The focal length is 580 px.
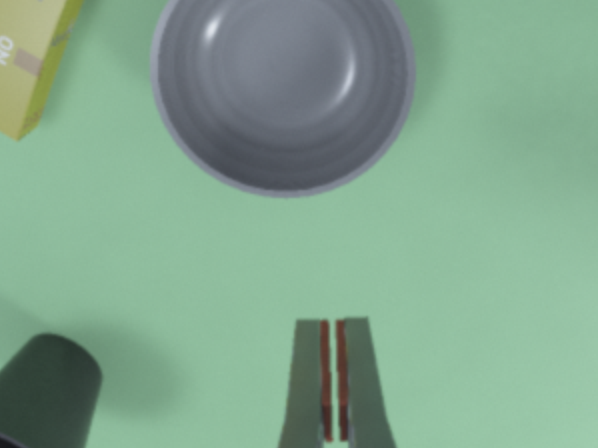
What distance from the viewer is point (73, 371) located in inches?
11.25

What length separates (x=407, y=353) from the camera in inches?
11.36

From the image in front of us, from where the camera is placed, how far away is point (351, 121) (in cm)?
22.0

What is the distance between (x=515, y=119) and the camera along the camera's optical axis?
22.5 cm

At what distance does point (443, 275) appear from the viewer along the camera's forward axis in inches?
10.39

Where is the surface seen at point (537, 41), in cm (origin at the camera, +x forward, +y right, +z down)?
(20.8, 9.4, -7.0)

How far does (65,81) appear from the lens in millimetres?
230

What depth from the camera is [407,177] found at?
0.790ft

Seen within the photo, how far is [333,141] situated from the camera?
22.4 centimetres

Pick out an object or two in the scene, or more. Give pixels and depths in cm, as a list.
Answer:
- bowl (283, 69): 21.8 cm
- cup (33, 417): 24.4 cm
